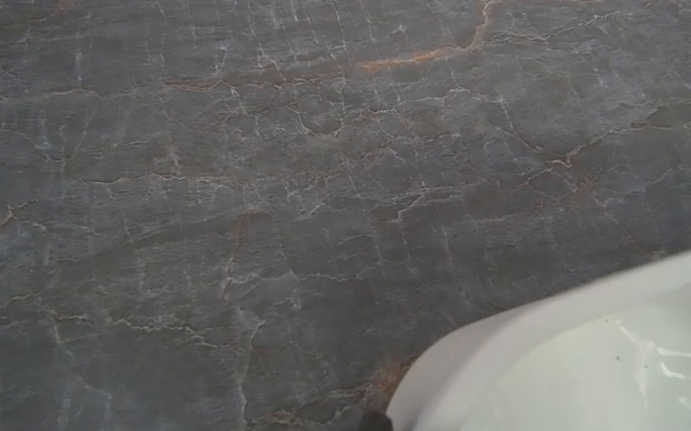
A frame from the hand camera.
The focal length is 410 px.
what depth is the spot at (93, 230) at 214 millimeters.
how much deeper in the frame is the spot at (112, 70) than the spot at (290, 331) 54 millimeters.
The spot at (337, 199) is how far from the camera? 219 millimeters.
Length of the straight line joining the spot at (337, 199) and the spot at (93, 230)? 117 millimeters.
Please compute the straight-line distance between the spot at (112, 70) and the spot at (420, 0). 195 millimeters.
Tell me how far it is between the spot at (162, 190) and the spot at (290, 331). 95 millimeters.
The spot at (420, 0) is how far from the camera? 274 millimeters.
